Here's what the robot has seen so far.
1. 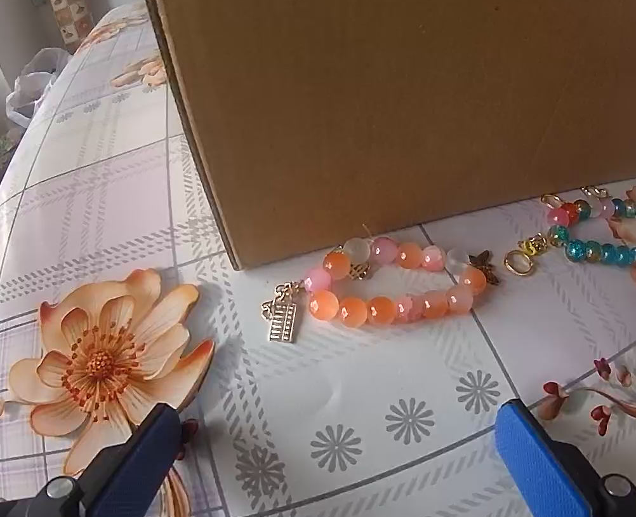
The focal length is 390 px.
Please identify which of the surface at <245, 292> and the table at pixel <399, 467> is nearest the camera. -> the table at pixel <399, 467>
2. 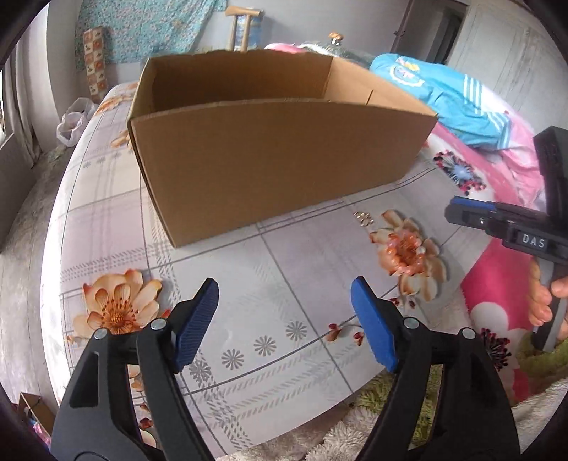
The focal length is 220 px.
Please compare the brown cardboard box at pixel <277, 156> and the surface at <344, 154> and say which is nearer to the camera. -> the brown cardboard box at pixel <277, 156>
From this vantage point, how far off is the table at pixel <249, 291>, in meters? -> around 0.155 m
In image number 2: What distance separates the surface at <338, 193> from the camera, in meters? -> around 0.223 m
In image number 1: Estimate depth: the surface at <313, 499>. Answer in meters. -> around 0.097 m
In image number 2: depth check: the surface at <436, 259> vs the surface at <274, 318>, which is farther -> the surface at <436, 259>
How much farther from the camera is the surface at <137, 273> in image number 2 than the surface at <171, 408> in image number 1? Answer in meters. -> 0.035 m
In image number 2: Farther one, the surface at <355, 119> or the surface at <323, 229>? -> the surface at <323, 229>
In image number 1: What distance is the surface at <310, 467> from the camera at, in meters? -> around 0.104 m
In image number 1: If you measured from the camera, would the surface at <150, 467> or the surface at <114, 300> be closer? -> the surface at <150, 467>
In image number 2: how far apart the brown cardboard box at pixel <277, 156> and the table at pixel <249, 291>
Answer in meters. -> around 0.098 m
